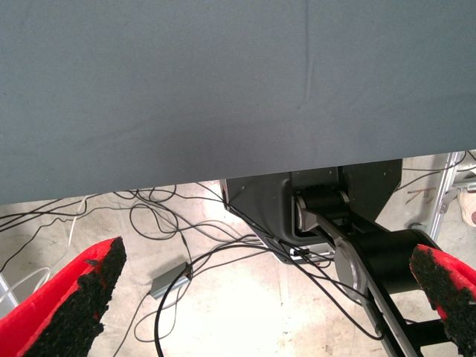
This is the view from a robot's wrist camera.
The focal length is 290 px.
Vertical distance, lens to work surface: 282 mm
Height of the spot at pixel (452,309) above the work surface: 233 mm
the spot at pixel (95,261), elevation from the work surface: 214 mm
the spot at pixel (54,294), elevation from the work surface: 224 mm
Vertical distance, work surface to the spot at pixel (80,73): 0 mm
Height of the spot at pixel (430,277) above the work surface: 221 mm
